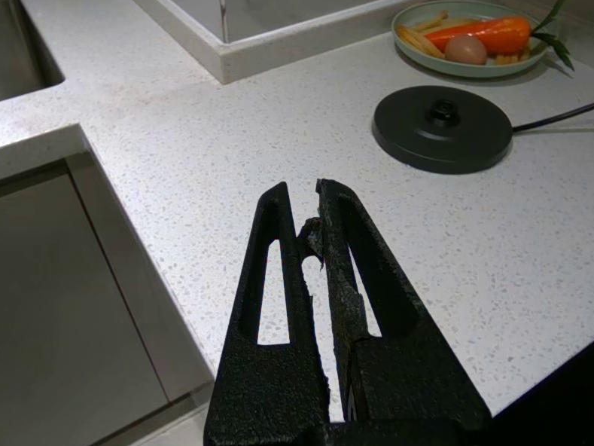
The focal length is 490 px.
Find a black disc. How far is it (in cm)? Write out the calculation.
Location: (443, 128)
Opposite edges: (374, 116), (510, 143)
Span in the image = sqrt((510 - 374)^2 + (143 - 116)^2) = 139 px
Actual span ≈ 14.0 cm
Depth = focal length * actual span / span in the image = 490 * 14.0 / 139 = 49.4 cm
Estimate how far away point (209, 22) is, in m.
0.61
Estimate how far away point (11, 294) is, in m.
0.68
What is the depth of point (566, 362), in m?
0.33
